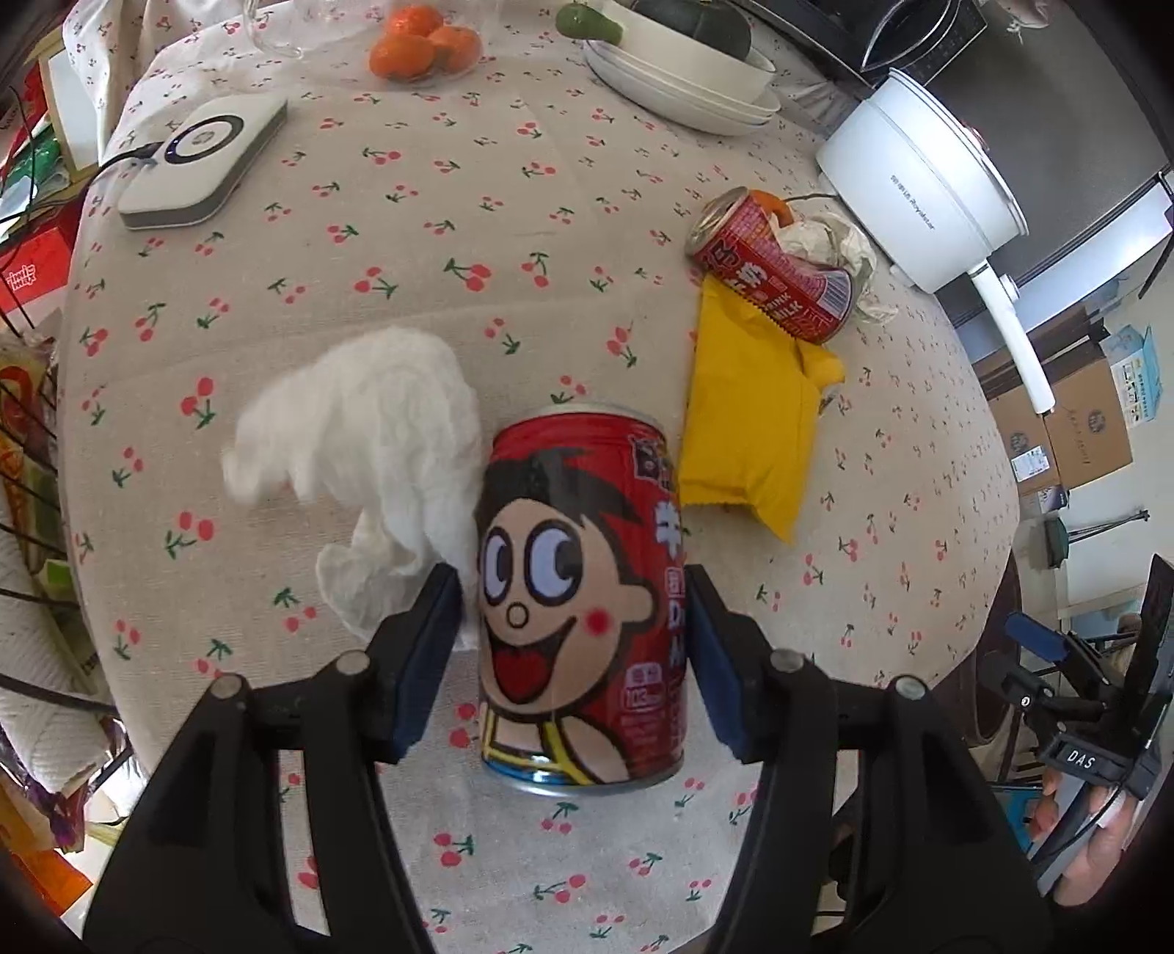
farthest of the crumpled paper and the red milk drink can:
The crumpled paper
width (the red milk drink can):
4.7 centimeters
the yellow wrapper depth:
16.8 centimeters
